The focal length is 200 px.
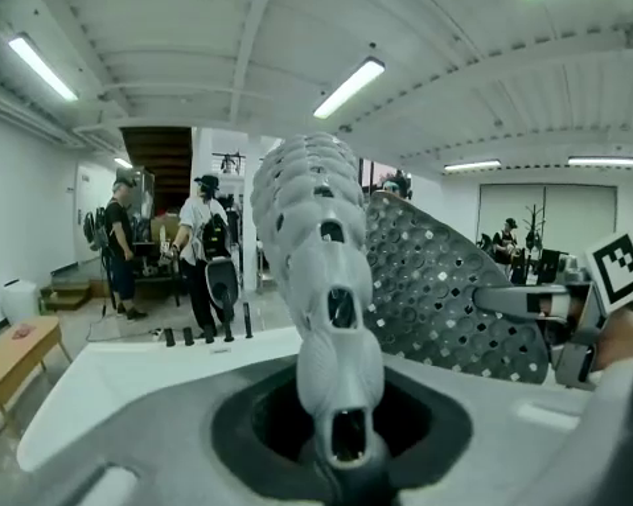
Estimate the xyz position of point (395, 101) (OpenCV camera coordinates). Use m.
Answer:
(1.014, -2.044, 2.152)

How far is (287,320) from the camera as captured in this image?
2443 mm

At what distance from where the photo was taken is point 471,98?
1684 millimetres

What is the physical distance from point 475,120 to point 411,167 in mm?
2445

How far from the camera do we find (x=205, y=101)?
2.318 metres

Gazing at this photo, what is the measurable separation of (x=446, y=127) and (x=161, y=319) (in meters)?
4.954

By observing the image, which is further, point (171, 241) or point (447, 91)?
point (171, 241)

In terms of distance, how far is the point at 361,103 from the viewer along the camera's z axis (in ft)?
7.771

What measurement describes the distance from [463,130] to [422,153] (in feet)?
4.518

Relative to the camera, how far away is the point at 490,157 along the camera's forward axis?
3192 mm

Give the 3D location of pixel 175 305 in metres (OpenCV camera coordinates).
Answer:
(-1.968, 0.721, 2.447)

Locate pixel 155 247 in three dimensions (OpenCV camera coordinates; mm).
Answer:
(-2179, -73, 2335)

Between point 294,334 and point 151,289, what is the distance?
9.479 ft

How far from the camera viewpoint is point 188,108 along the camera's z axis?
241.4cm

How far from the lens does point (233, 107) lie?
7.565 ft

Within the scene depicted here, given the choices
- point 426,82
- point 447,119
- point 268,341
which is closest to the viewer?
point 268,341

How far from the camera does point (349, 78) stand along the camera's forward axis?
153.5 centimetres

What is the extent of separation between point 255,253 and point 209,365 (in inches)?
98.40

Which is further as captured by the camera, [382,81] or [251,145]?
[251,145]

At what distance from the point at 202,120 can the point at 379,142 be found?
3224 millimetres

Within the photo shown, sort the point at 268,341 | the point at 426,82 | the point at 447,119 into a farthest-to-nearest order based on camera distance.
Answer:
the point at 447,119 > the point at 426,82 > the point at 268,341

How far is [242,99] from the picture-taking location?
2.382 m

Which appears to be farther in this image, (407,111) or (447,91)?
(407,111)
